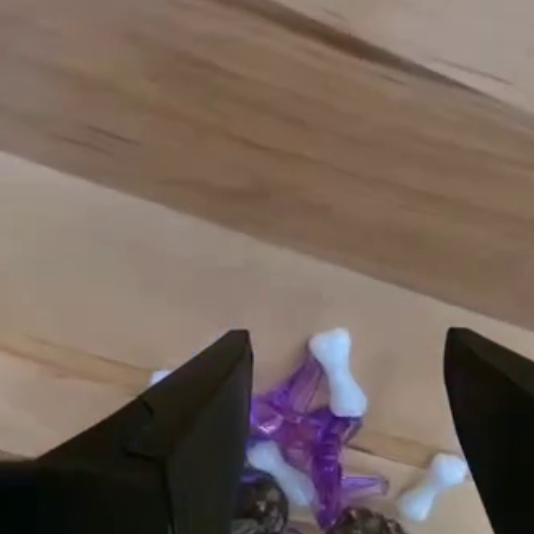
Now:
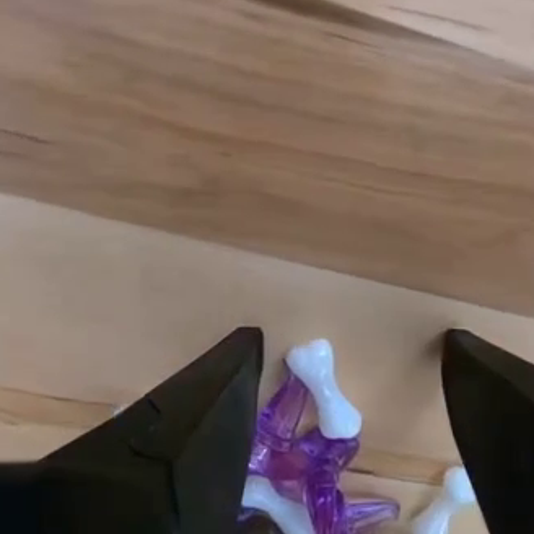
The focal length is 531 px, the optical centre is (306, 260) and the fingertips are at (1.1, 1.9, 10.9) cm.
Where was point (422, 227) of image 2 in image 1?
[438, 241]
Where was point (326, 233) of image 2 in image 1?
[355, 239]
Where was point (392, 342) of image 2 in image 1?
[402, 336]
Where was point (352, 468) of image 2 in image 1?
[352, 445]
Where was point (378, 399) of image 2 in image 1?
[384, 386]
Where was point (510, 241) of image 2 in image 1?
[512, 261]
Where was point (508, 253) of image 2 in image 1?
[509, 270]
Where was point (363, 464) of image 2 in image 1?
[362, 443]
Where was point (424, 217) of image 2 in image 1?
[440, 233]
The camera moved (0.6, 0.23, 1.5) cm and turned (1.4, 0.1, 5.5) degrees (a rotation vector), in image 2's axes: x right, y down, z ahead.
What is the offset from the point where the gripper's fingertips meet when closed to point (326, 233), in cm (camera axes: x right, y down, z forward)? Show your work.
Match in image 1: (355, 239)
Lens distortion: small
With the camera's turn undone = (355, 239) rotated by (-1.4, -0.1, -5.5) degrees = (352, 247)
Disparity in x = 352 - 326 = 26 px
Pixels from centre = 352 - 306 = 46 px
Depth = (focal length * move right - pixels from centre * move ahead) / disparity = (531 * 0.6 - 46 * 1.5) / 26 = (318.6 - 69) / 26 = 249.6 / 26 = 9.6 cm
Right of the camera = (x - centre x) * depth / focal length = (326 - 306) * 9.6 / 531 = 0.4 cm
Down from the camera = (y - centre y) * depth / focal length = (233 - 260) * 9.6 / 531 = -0.5 cm
Offset = (right, down, depth) - fingertips = (0.4, -0.5, 9.6) - (1.1, 1.9, 10.9) = (-0.7, -2.4, -1.3) cm
Would closing now pinch that exact spot? no
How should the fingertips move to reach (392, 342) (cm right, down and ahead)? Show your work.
Match in image 1: (402, 336)
Lens distortion: small
With the camera's turn undone = (402, 336) rotated by (-1.4, -0.1, -5.5) degrees = (409, 340)
Disparity in x = 409 - 392 = 17 px
Pixels from centre = 409 - 306 = 103 px
Depth = (focal length * move right - pixels from centre * move ahead) / disparity = (531 * 0.6 - 103 * 1.5) / 17 = (318.6 - 154.5) / 17 = 164.1 / 17 = 9.7 cm
Right of the camera = (x - centre x) * depth / focal length = (392 - 306) * 9.7 / 531 = 1.6 cm
Down from the camera = (y - centre y) * depth / focal length = (342 - 260) * 9.7 / 531 = 1.5 cm
Offset = (right, down, depth) - fingertips = (1.6, 1.5, 9.7) - (1.1, 1.9, 10.9) = (0.5, -0.4, -1.2) cm
Would closing now pinch that exact spot? yes
